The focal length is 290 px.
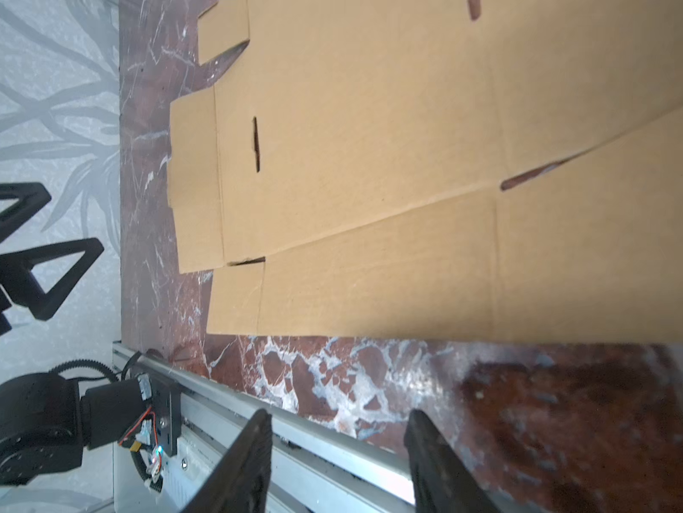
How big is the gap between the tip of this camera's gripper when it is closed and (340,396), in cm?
5.4

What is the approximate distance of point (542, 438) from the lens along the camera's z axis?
88mm

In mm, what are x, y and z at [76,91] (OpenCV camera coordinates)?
(-557, -323, 597)

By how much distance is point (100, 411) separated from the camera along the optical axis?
312 mm

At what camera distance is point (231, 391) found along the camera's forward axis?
0.23 metres

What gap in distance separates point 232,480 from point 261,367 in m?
0.14

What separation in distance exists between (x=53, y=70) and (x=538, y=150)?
86.7 cm

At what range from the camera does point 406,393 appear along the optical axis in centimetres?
12.0

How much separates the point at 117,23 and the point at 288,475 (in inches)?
36.79

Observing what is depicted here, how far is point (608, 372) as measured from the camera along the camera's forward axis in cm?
7.9

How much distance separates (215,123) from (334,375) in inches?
8.81

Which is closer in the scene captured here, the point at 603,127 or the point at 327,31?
the point at 603,127

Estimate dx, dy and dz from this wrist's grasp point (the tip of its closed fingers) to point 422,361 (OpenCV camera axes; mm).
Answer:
(34, -12, 21)

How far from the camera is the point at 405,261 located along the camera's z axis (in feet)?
0.40

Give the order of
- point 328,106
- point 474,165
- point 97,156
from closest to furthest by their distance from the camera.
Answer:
point 474,165
point 328,106
point 97,156

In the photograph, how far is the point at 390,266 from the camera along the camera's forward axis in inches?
4.97

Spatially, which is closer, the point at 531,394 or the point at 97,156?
the point at 531,394

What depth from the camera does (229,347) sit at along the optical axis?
232 millimetres

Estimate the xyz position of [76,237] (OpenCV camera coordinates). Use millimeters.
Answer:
(-536, -36, 572)

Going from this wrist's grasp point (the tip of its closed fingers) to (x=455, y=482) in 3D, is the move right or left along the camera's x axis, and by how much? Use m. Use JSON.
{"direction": "right", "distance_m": 0.027}

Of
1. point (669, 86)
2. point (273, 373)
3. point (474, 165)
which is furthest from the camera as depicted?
point (273, 373)

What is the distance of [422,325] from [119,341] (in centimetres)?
71.5

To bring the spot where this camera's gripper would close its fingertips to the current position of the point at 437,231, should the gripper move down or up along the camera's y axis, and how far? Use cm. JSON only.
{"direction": "up", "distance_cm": 6.0}

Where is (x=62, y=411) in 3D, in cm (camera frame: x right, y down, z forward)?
(-28.0, 14.5, 28.3)

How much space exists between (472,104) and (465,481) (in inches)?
4.24

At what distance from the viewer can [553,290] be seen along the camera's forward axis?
0.286ft
